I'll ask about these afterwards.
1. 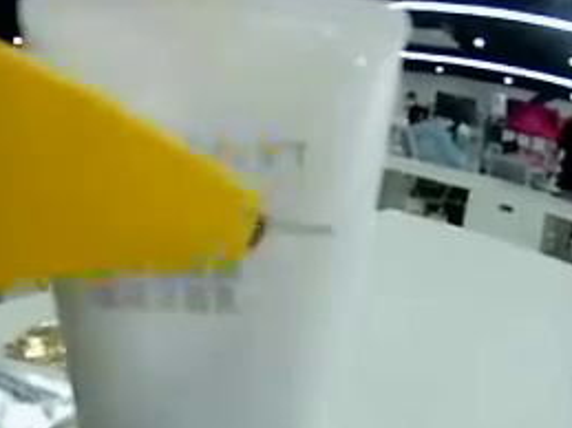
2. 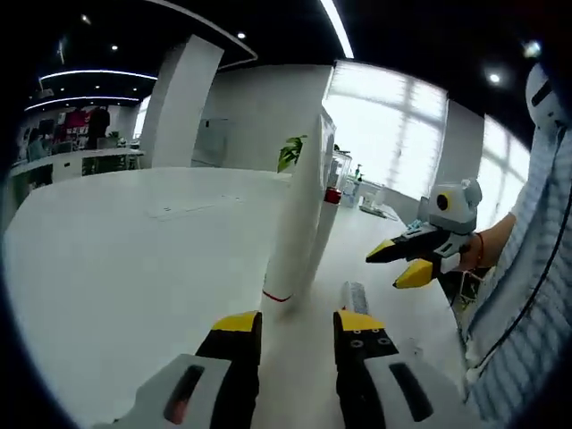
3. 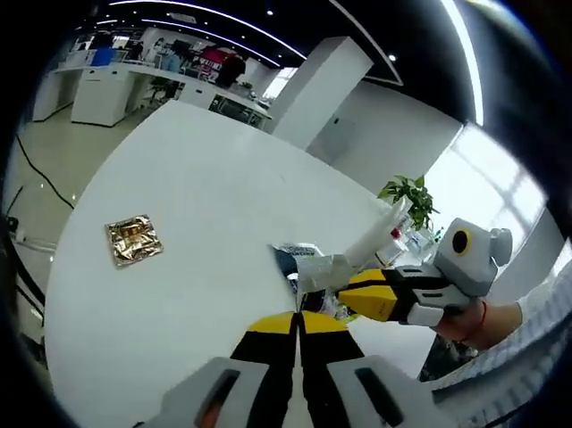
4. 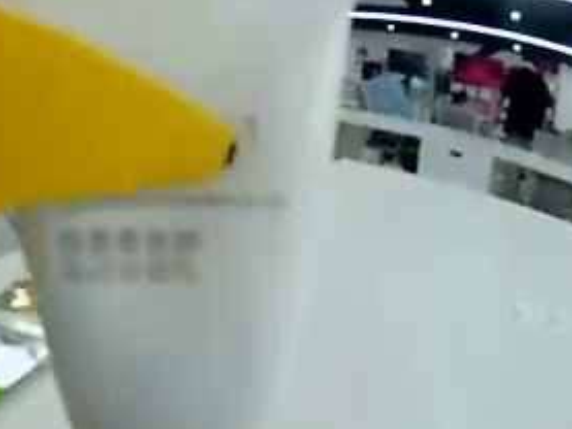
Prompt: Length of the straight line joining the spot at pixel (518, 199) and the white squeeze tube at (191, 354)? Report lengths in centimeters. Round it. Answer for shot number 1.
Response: 230

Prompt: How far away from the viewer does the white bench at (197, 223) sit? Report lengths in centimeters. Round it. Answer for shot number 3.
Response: 23

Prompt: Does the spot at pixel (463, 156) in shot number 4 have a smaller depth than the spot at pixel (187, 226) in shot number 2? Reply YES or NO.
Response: NO

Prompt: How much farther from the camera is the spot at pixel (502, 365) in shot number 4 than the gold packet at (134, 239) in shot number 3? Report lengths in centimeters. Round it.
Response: 14

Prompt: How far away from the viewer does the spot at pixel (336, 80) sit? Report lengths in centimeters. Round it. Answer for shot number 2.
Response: 205

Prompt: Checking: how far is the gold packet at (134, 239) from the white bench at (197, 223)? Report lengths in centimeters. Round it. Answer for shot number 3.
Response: 9

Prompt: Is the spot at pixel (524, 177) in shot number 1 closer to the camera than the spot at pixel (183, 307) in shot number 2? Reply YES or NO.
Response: NO

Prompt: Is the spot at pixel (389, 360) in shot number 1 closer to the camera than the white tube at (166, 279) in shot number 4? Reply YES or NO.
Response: NO

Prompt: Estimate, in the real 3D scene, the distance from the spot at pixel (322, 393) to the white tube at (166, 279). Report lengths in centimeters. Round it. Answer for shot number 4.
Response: 21

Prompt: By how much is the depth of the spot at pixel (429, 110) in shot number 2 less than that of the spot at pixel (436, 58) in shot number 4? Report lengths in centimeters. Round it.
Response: 352

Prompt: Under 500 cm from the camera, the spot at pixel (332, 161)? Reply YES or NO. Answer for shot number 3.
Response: YES

